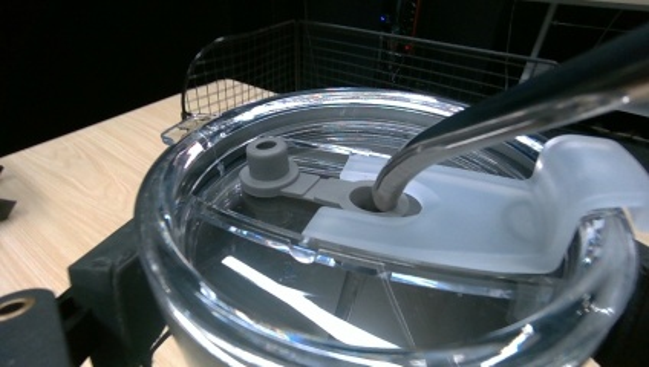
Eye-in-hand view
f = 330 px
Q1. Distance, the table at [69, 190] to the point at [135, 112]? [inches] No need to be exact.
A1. 9 inches.

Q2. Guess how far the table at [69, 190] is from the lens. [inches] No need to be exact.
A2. 16 inches.

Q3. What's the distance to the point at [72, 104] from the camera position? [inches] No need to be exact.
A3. 44 inches.

